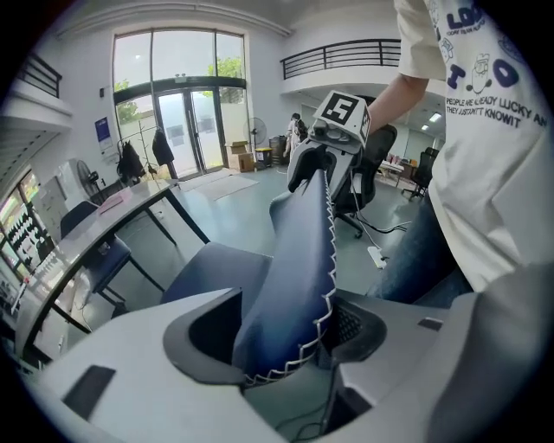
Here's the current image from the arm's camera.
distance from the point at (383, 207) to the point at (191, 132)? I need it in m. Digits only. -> 4.82
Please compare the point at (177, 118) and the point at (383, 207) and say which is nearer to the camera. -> point at (383, 207)
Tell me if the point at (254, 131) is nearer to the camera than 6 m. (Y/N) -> Y
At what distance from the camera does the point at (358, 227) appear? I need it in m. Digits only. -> 1.22
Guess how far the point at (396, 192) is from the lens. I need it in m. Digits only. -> 2.46
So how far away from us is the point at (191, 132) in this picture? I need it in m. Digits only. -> 2.81
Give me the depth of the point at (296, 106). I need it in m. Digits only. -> 4.26
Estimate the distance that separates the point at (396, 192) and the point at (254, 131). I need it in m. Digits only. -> 4.31
